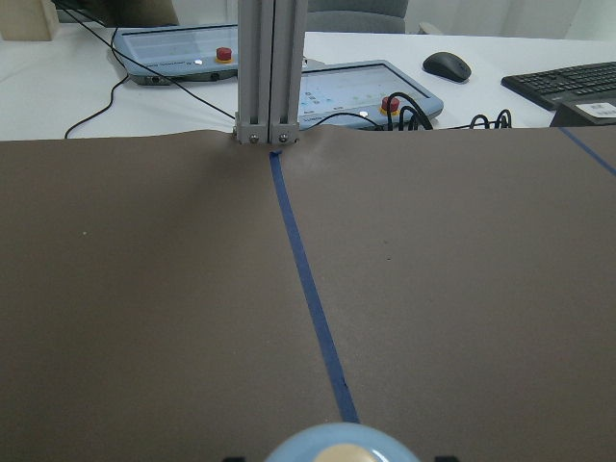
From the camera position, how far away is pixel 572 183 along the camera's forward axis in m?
0.492

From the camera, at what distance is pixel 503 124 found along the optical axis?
0.666 meters

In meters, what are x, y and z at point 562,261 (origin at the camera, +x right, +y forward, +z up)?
(0.225, 0.395, -0.025)

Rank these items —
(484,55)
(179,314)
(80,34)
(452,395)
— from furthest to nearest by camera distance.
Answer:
(484,55)
(80,34)
(179,314)
(452,395)

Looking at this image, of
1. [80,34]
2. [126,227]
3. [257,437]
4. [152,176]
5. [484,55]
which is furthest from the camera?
[484,55]

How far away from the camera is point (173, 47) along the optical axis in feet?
2.840

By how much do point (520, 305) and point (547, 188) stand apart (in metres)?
0.190

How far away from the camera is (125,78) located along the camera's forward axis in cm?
80.8

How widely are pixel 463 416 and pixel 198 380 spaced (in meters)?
0.166

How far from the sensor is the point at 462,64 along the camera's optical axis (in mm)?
937

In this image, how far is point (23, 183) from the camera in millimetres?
407

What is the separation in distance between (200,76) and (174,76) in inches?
1.82

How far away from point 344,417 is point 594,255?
0.288 meters

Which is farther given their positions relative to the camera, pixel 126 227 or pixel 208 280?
pixel 126 227

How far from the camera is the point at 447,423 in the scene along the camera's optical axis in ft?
0.893

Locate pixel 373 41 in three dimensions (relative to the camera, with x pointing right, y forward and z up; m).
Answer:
(0.158, 1.073, 0.459)

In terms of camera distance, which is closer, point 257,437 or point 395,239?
point 257,437

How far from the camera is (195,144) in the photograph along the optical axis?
474mm

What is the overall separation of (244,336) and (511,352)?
0.617 ft

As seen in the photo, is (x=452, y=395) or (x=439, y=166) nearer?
(x=452, y=395)

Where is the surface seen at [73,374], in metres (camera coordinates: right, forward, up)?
(-0.144, 0.273, -0.087)

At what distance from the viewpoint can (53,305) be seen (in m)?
0.310

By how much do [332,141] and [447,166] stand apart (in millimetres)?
130
